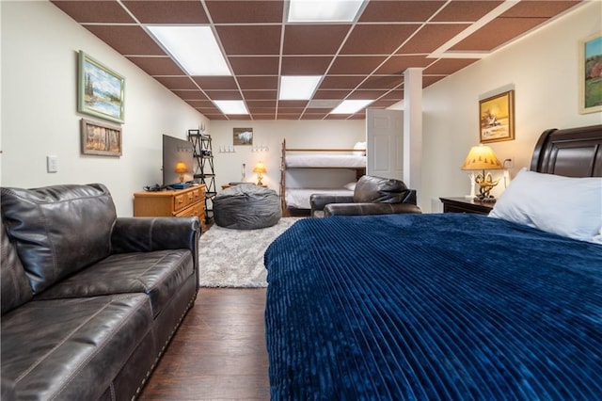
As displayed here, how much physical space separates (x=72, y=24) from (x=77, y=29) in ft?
0.17

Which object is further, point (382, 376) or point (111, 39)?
point (111, 39)

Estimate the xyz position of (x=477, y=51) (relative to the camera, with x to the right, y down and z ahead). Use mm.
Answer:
(2013, -1701, 3105)

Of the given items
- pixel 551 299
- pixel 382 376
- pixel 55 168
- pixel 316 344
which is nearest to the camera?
pixel 382 376

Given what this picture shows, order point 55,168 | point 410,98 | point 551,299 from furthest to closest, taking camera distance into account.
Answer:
point 410,98, point 55,168, point 551,299

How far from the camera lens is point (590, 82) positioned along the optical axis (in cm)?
218

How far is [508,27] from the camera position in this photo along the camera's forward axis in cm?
258

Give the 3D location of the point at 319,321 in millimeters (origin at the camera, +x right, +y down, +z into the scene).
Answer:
(40, 265, 598)

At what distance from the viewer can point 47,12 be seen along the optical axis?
6.82 feet

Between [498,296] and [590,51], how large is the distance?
2.75 m

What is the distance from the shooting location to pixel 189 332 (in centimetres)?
172

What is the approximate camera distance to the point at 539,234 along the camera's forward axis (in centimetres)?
137

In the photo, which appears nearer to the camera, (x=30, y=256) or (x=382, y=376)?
(x=382, y=376)

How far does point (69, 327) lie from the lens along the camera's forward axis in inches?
39.0

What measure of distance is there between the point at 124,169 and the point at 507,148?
170 inches

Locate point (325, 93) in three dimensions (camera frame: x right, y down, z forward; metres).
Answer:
(0.42, -1.80, 4.60)

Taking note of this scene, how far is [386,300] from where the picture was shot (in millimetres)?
666

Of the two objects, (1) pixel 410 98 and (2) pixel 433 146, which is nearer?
(1) pixel 410 98

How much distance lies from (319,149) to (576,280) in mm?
6107

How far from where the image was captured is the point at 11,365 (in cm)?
81

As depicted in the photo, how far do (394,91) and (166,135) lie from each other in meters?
3.68

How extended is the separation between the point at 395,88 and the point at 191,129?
12.7 feet

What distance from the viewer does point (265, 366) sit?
144 cm
